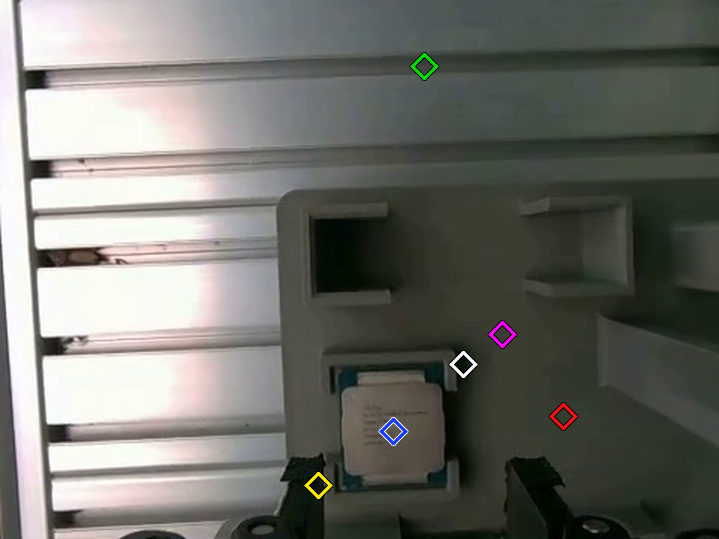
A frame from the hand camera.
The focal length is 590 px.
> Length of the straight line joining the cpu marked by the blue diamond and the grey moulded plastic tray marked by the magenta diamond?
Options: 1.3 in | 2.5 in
2.5 in
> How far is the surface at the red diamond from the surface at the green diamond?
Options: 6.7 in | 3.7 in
6.7 in
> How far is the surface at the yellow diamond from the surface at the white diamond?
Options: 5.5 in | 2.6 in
5.5 in
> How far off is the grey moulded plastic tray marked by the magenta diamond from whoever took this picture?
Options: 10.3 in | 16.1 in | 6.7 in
10.3 in
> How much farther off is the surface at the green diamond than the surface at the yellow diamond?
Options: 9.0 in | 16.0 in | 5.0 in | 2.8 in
5.0 in
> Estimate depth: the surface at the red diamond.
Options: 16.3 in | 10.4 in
10.4 in
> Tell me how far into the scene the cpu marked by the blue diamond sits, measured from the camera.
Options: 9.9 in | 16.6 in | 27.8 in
9.9 in
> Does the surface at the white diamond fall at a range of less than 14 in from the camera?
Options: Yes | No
Yes
